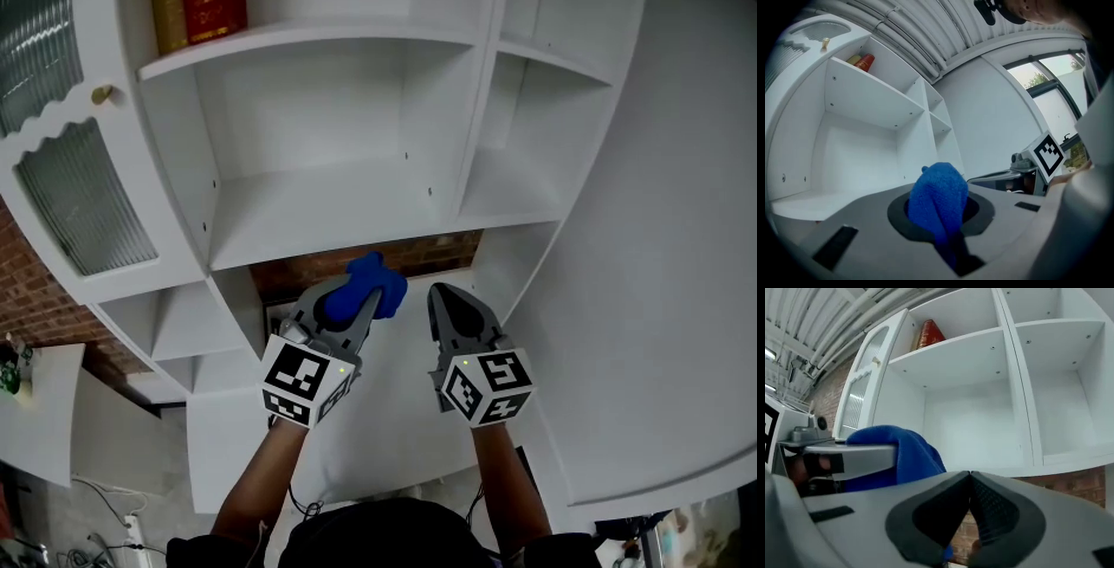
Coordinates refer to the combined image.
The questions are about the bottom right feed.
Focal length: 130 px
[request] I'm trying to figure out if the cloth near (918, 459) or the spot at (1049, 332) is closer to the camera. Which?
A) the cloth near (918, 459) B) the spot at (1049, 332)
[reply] A
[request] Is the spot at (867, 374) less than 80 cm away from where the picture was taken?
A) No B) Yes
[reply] B
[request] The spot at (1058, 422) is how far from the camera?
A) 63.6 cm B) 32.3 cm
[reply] B
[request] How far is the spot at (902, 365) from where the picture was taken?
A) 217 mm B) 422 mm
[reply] B
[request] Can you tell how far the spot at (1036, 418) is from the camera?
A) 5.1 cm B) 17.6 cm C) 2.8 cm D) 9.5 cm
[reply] B
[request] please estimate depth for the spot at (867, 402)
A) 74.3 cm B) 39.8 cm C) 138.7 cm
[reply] B
